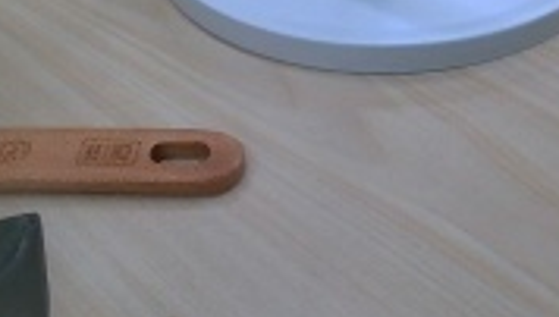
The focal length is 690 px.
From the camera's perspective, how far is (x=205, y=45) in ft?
0.90

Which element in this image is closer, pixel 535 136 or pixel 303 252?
pixel 303 252

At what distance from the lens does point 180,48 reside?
10.74 inches

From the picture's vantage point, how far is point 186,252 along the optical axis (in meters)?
0.21

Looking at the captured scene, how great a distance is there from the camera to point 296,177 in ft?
0.74

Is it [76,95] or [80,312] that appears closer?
[80,312]

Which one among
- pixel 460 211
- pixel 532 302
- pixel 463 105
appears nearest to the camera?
pixel 532 302

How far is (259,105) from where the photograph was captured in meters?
0.25

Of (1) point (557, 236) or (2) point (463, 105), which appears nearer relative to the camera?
(1) point (557, 236)

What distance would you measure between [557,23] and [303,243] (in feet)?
0.44

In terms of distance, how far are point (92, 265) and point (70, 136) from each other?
49 millimetres

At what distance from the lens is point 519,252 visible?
0.657 feet

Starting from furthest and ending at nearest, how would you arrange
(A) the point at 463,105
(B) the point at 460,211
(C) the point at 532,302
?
(A) the point at 463,105
(B) the point at 460,211
(C) the point at 532,302

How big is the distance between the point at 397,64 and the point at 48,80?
0.437ft

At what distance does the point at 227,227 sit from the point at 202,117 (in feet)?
0.17

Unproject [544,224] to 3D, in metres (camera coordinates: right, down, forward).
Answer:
(0.079, 0.020, 0.206)

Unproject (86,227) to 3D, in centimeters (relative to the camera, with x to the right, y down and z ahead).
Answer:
(-6.2, 2.2, 21.5)

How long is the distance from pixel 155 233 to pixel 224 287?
0.03 metres

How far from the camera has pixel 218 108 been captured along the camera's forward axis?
0.815ft

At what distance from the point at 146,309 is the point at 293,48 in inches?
4.51

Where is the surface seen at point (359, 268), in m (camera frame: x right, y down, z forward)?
(0.023, 0.032, 0.199)

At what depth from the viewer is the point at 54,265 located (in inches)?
8.12

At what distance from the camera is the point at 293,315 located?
0.19m
